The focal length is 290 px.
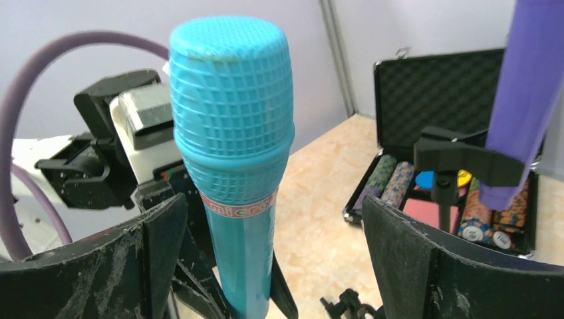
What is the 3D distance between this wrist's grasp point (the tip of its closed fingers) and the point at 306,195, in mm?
569

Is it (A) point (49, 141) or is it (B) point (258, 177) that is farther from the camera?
(A) point (49, 141)

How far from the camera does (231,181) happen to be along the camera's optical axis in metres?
0.104

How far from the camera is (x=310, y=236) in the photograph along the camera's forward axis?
1.986ft

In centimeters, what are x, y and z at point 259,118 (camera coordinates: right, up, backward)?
(-0.7, 1.4, -9.1)

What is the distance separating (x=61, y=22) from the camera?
558 mm

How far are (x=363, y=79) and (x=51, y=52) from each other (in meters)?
0.831

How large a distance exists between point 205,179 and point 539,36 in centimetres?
20.4

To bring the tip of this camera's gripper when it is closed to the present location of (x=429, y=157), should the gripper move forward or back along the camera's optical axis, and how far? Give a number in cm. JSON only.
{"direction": "forward", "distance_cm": 10.2}

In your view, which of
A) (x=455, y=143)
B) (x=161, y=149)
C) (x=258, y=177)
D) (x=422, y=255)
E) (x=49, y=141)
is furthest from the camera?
(x=49, y=141)

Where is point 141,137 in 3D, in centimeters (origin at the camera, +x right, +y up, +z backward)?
(-7.9, 1.4, -16.1)

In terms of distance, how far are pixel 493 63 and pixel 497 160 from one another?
1.275ft

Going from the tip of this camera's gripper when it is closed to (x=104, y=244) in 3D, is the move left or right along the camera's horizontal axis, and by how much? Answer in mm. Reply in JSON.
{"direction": "left", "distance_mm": 48}

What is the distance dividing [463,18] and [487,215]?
369 mm

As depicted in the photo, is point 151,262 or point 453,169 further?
point 453,169

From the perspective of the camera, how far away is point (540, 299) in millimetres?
50

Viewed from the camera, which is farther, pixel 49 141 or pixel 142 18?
pixel 142 18

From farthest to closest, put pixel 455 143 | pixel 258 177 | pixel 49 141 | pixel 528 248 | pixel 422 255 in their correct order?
pixel 528 248 > pixel 49 141 > pixel 455 143 > pixel 258 177 > pixel 422 255

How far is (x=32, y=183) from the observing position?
0.916ft

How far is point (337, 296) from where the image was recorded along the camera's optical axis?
1.586 feet

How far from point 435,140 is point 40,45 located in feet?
2.326

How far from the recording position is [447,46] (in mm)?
598

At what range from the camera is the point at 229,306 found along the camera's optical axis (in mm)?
182

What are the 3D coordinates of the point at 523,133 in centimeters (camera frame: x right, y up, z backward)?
(17.0, 2.0, -20.0)

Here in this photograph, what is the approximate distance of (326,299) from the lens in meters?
0.485

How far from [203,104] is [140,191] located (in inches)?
4.54

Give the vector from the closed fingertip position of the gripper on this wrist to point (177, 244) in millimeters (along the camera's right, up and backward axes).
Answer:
(-44, -18, 17)
